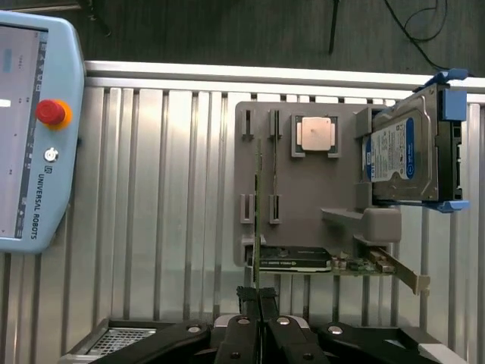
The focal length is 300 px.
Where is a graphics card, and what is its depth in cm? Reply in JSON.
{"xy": [297, 260], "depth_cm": 31.7}
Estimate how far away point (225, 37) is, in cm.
124.9
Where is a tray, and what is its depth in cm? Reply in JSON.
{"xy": [303, 205], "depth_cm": 39.2}
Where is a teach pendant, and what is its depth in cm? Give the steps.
Position in the image: (30, 129)
Opposite edges: (42, 16), (42, 251)
Span in the image = 251 - 16 = 235 px
Real span ≈ 29.1 cm
Distance from the camera = focal length × real span / span in the image = 300 × 29.1 / 235 = 37.1 cm
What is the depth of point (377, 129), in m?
0.351
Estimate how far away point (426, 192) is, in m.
0.261
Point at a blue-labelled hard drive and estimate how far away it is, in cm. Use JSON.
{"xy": [401, 152], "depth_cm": 29.8}
